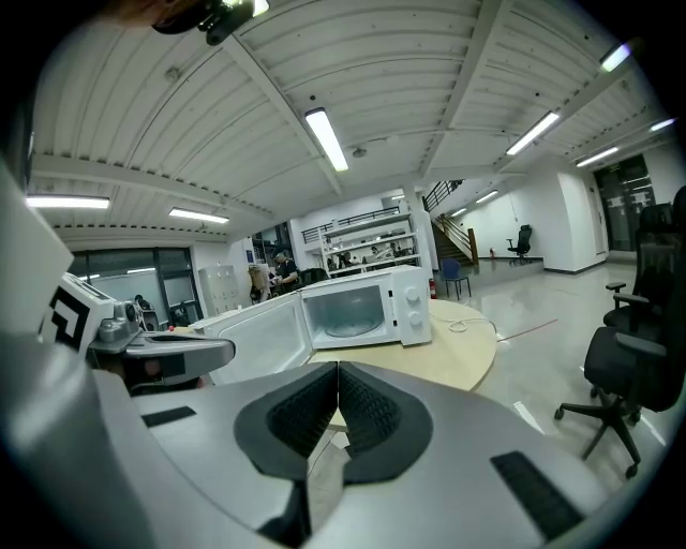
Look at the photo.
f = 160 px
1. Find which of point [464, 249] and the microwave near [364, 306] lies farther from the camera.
Point [464, 249].
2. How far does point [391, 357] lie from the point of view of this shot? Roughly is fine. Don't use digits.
Forty-eight centimetres.
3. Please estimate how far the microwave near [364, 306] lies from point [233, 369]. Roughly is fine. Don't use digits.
Sixty-four centimetres.
